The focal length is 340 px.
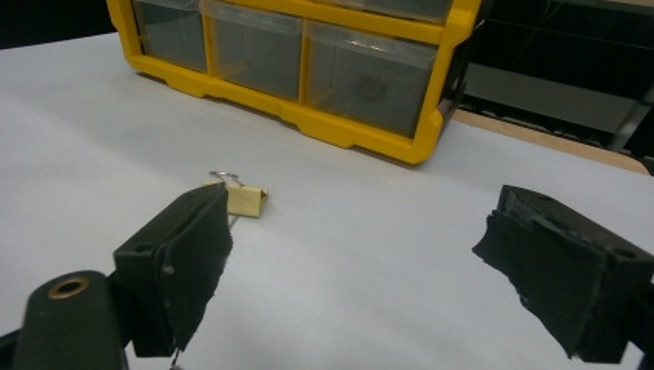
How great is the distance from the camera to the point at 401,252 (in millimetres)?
223

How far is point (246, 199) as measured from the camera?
0.758ft

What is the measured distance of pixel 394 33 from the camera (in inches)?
10.16

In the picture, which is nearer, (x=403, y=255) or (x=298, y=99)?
(x=403, y=255)

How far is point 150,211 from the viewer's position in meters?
0.232

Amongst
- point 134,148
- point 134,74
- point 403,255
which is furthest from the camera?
point 134,74

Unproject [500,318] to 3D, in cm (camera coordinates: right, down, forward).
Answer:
(9.8, 7.6, 18.8)

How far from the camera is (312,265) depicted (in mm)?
207

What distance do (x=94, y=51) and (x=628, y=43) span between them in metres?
1.627

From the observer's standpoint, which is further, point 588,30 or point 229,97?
point 588,30

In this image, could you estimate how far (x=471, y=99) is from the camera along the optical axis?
5.094 ft

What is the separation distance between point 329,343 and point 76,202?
20.0cm

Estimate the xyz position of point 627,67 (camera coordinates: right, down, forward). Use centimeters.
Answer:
(111.6, -43.6, 123.8)

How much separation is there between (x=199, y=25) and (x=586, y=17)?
1447mm

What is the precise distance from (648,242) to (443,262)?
0.170 meters

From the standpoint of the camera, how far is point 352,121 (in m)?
0.320

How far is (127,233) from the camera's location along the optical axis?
21.4 centimetres

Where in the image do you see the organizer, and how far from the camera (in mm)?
(347, 128), 311 mm
